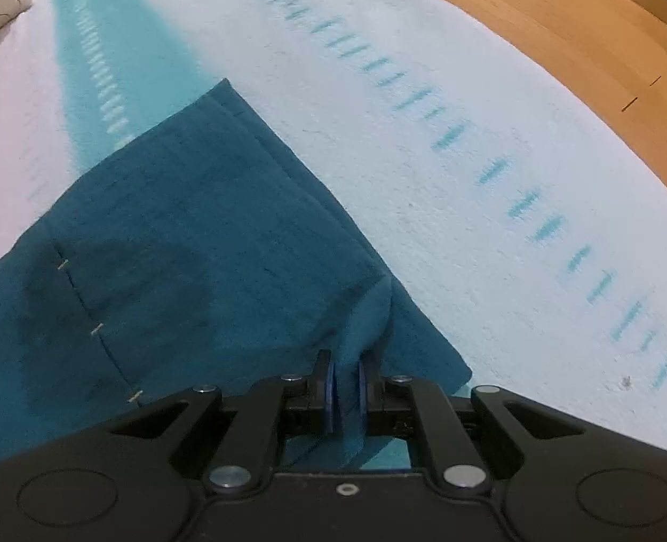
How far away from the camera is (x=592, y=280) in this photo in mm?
174

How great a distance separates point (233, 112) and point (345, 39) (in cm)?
9.9

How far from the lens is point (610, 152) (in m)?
0.201

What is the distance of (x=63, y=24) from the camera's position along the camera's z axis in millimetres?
329

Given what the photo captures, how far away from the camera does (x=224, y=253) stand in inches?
7.02

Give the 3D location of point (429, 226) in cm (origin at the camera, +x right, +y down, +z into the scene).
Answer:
(4.7, -2.2, 19.2)

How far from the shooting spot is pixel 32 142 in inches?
10.21

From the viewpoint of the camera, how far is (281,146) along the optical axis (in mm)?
214

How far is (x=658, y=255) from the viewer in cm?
17.5

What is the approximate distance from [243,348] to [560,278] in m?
0.155

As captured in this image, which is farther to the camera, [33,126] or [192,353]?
[33,126]

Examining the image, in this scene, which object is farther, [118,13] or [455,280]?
[118,13]

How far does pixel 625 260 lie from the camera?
6.93 inches

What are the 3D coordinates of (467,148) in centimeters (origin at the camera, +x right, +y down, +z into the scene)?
(7.4, -6.9, 20.7)

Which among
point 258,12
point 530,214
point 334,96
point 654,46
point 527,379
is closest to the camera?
point 527,379

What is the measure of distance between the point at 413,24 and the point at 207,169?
0.189 m

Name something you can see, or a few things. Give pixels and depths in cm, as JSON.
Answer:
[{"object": "bed cover", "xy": [452, 159], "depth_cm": 20.5}, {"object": "pants", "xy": [175, 238], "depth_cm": 18.2}]

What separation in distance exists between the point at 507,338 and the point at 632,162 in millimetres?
154
